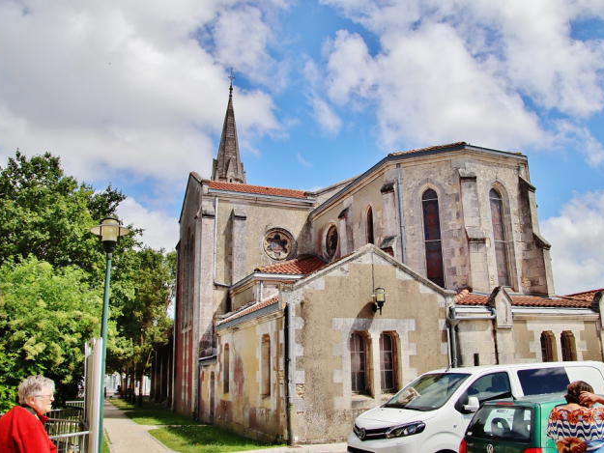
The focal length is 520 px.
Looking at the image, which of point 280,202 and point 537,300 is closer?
point 537,300

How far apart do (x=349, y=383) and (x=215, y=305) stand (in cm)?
1216

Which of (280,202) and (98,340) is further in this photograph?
(280,202)

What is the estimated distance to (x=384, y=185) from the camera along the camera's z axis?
20592 millimetres

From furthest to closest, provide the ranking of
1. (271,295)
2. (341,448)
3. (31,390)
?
(271,295), (341,448), (31,390)

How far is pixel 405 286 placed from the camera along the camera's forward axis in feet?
47.7

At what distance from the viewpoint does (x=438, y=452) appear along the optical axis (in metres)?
8.22

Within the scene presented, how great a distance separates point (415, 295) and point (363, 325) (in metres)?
1.83

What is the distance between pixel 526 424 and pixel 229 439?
1037cm

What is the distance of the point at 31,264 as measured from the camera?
1886 cm

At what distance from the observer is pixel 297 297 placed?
43.9ft

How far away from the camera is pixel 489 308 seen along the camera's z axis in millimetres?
15180

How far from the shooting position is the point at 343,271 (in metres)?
14.0

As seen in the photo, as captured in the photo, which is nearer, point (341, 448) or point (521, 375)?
point (521, 375)

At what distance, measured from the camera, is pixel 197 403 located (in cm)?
2314

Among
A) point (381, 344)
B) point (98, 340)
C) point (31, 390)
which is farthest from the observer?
point (381, 344)

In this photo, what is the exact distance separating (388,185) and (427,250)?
2.93m

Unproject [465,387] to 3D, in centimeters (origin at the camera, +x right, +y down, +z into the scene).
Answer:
(276, 273, 876)

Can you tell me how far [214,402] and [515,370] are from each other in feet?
46.3

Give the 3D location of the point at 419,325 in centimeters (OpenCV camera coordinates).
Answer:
(327, 276, 1441)

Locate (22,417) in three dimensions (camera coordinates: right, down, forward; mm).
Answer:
(-2272, 1557, 4279)

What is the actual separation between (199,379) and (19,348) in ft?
28.0

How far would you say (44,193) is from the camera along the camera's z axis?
91.1 feet
